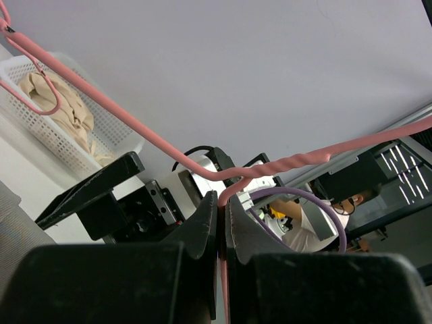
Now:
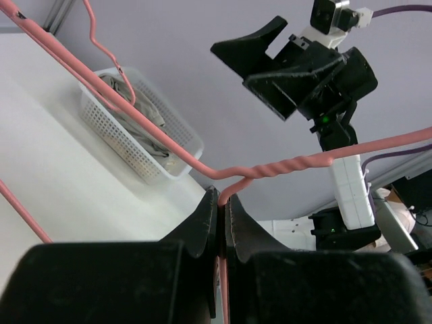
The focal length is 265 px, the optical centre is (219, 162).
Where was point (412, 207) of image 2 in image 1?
[332, 199]
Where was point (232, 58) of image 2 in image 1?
moved
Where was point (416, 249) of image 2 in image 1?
[335, 234]
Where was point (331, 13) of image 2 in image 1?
moved
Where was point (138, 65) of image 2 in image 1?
[71, 51]
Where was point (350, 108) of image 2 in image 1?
moved
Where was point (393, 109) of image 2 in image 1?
[318, 113]
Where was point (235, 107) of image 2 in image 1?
[176, 103]
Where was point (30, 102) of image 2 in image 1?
out of view
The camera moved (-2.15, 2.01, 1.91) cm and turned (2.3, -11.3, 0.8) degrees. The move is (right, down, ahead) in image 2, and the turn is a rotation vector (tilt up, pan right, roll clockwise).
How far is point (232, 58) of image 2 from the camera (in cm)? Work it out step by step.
Same point in image 1: it moved, so can't triangulate
Depth ≈ 36.8 cm
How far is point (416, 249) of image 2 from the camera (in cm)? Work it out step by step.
Same point in image 1: (335, 234)
Lens distortion: small
Without the rotation = (335, 234) rotated by (-2.3, 11.3, -0.8) degrees = (407, 253)
Disparity in x = 407 - 416 = -9 px, too small to triangulate
Depth ≈ 88.4 cm
